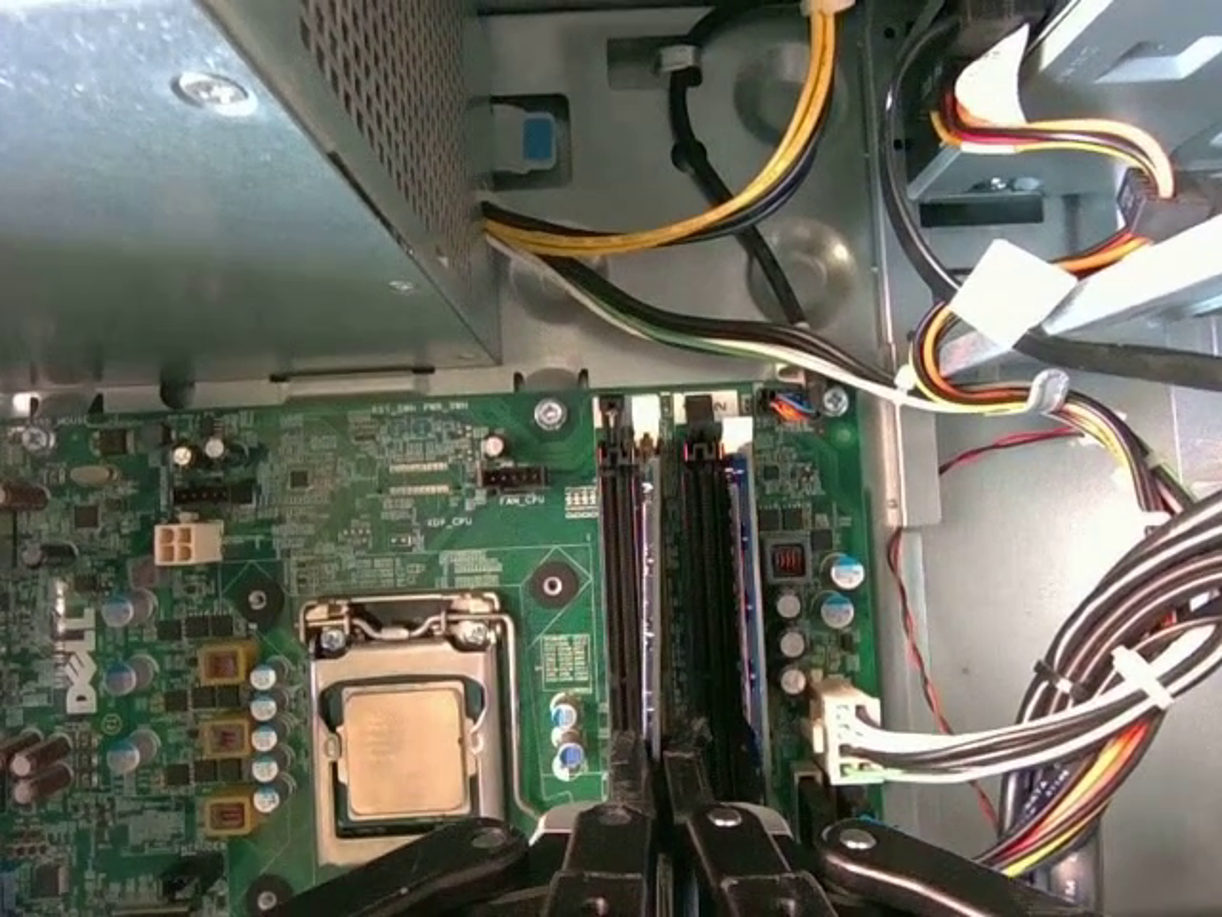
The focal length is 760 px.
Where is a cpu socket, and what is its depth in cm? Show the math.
Position in the image: (405, 734)
Edge pixels: (312, 734), (501, 722)
Span in pixels = √((501 - 312)² + (734 - 722)²) = 189 px
True span ≈ 4.6 cm
Depth = focal length · true span / span in pixels = 760 · 4.6 / 189 = 18.5 cm
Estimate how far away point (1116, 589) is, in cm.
14.3
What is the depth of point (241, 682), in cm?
18.8
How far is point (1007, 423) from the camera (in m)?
0.206
